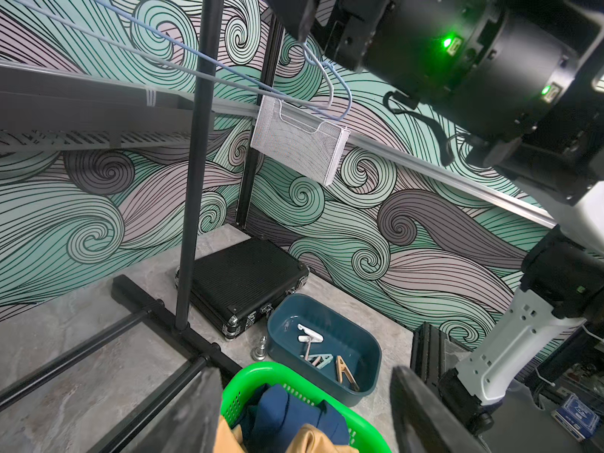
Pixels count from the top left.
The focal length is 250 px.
<question>Could you figure out which of the black case @ (245, 282) and pixel (460, 333) is farther away?</question>
<answer>pixel (460, 333)</answer>
<question>Of the two, pixel (410, 434) and pixel (533, 96), which one is farther back?</question>
<answer>pixel (533, 96)</answer>
<question>Depth comparison between pixel (243, 407) and pixel (525, 204): which is farther?</question>
<answer>pixel (525, 204)</answer>
<question>From this vantage point, how far off is pixel (13, 178)?</question>
<answer>42.2 centimetres</answer>
